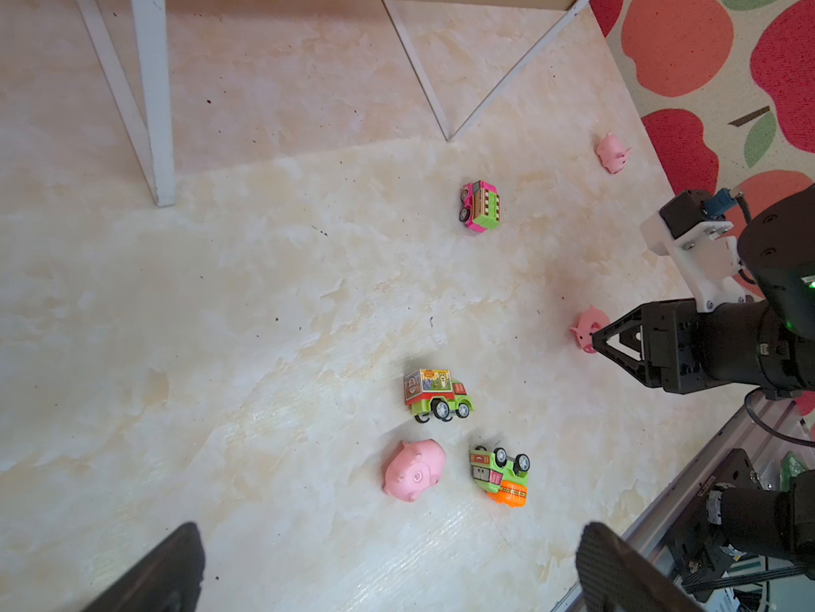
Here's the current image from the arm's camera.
[request] i need the depth for the pink pig seen at (x=414, y=469)
(Unit: cm) Tell me briefly.
[reply] About 27.6 centimeters.
[request] Does the pink pig seen at (x=414, y=469) measure less than 8 centimeters from side to side?
[reply] Yep.
